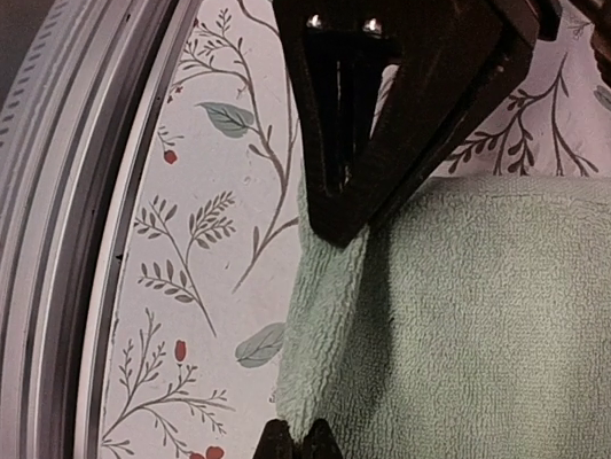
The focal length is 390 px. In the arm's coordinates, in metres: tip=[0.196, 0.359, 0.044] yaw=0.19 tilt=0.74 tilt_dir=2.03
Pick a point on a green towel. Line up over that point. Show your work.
Green towel: pixel (472, 347)
Where the gripper would land: (298, 435)
Offset right in the image ≈ 0.051 m
Offset up in the image ≈ 0.020 m
Image right, in the arm's axes = (cos(yaw), sin(yaw)) = (cos(0.19), sin(0.19)) = (0.982, 0.189)
Image up, in the arm's axes = (-sin(yaw), cos(yaw)) = (-0.189, 0.982)
Move = offset right × image right + offset up × image up = 0.051 × (0.982, 0.189) + 0.020 × (-0.189, 0.982) = (0.046, 0.029) m
Goal = tip + move = (0.196, 0.359) + (0.046, 0.029) = (0.242, 0.388) m
Distance to move = √(0.046² + 0.029²) = 0.054 m
Lined up to begin with (within 0.02 m)? 0.054 ≥ 0.02, so no
